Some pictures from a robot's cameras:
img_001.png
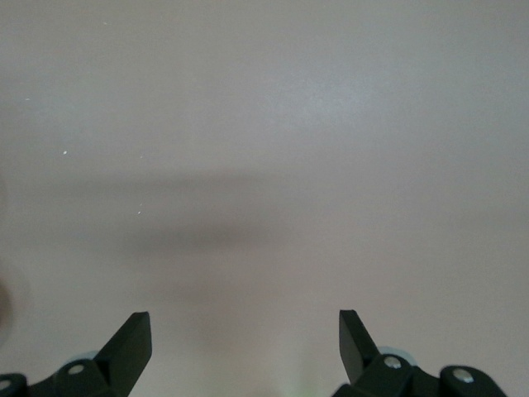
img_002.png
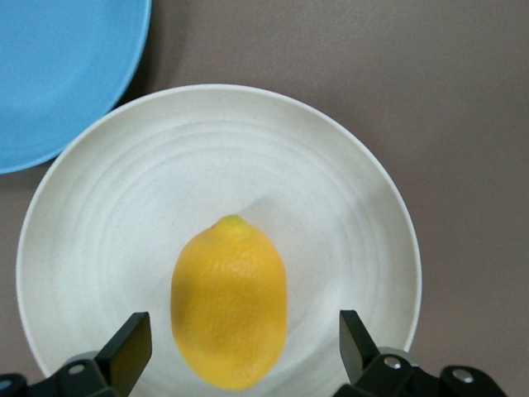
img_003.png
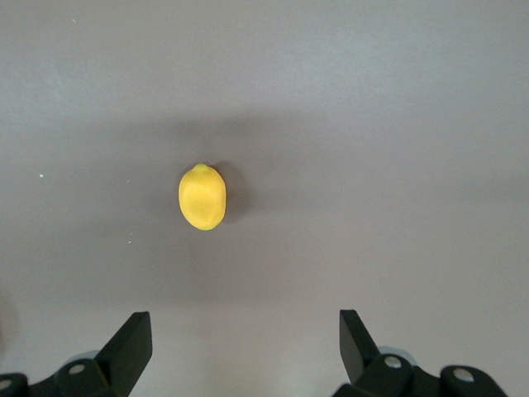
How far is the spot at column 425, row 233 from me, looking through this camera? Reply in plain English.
Around 462 millimetres.
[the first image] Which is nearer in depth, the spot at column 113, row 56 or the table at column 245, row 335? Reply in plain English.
Pretty sure it's the spot at column 113, row 56.
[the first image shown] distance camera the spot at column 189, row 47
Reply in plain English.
505 millimetres.
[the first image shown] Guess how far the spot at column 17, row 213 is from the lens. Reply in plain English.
Its depth is about 567 millimetres.
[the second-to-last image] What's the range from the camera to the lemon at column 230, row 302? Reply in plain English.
It's about 153 millimetres away.
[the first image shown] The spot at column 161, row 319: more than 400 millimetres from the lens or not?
Yep
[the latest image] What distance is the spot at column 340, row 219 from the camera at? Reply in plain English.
That's 463 millimetres.
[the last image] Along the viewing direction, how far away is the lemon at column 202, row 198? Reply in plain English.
The lemon at column 202, row 198 sits about 415 millimetres away.
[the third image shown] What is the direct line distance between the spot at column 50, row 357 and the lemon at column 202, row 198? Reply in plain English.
Straight line: 458 millimetres.
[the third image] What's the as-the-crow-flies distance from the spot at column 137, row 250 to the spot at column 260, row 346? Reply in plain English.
Just about 262 millimetres.
